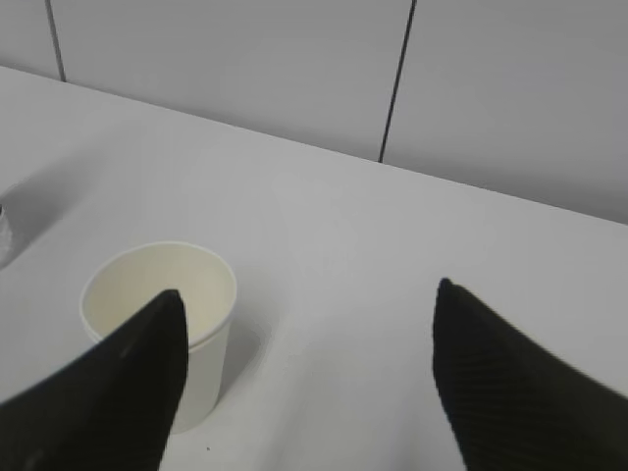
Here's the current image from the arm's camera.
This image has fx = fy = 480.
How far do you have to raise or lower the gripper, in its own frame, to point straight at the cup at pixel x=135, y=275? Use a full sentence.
In the tool frame, the vertical correction needed to align with the cup at pixel x=135, y=275 is 6.1 cm down.

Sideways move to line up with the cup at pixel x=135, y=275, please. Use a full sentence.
The arm's lateral step to align the jaws with the cup at pixel x=135, y=275 is 9.1 cm to the left.

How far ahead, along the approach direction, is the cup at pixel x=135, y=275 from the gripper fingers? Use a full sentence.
The axial distance from the jaws to the cup at pixel x=135, y=275 is 12.4 cm.

